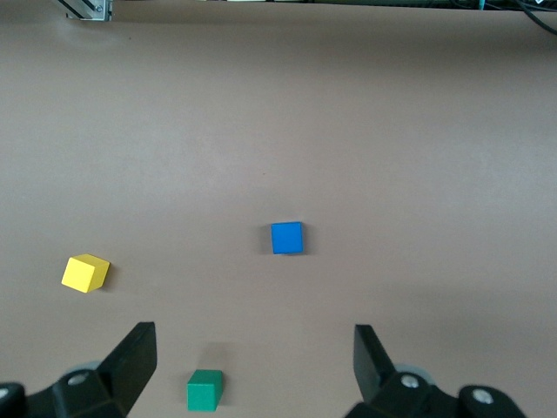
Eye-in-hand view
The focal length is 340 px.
Prompt: What is the depth value of pixel (x=101, y=259), in centimeters? Roughly is fine. Format: JSON
Response: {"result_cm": 63}

Prompt: Can you tell how far pixel (x=405, y=79) is from the camera, in centimeters? Roughly is fine. Format: JSON
Response: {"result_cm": 59}

Prompt: Camera-to-pixel (x=48, y=187) range, in centimeters? Roughly is fine. Format: JSON
Response: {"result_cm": 63}

Prompt: Which is farther away in this picture, pixel (x=145, y=357) or pixel (x=19, y=121)? Format: JSON
Response: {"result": "pixel (x=19, y=121)"}

Prompt: Measure how far pixel (x=24, y=57) and pixel (x=19, y=121) are from each other. I need it in centimeters. Roughly is fine. Format: JSON
Response: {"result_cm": 12}

